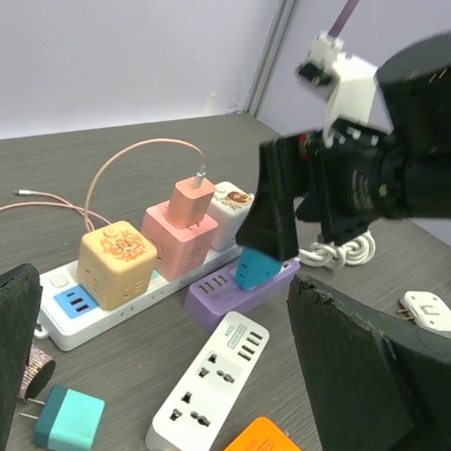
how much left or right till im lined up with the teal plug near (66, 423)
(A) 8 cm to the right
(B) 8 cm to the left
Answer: (B)
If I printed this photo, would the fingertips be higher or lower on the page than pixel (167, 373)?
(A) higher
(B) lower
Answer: (A)
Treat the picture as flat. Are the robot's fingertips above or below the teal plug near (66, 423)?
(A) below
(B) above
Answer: (B)
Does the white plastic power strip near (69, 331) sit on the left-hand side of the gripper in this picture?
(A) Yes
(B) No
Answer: (A)
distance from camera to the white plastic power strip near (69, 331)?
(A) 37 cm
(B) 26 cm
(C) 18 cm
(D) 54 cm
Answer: (A)
